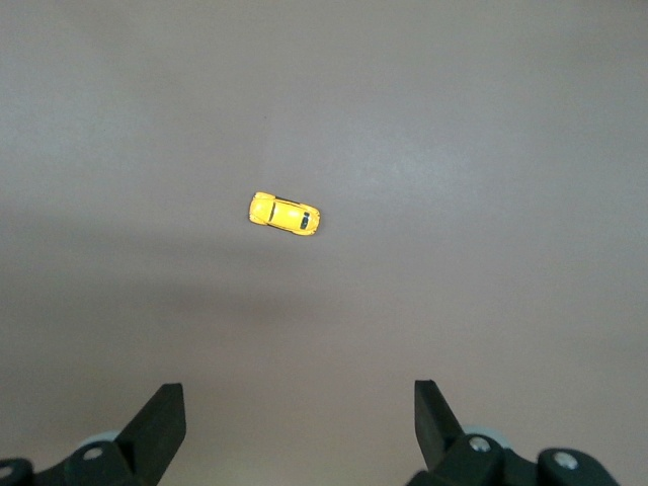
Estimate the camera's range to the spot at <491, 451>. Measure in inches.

Around 4.0 inches.

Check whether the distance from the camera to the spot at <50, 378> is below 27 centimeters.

nope

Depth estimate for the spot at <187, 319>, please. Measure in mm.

625 millimeters.

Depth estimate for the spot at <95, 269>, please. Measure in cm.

I'd estimate 61.7 centimeters.

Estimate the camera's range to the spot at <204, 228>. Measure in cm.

61.0 centimeters or so.

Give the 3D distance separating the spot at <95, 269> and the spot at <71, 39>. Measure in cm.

It's about 34.9 centimeters.

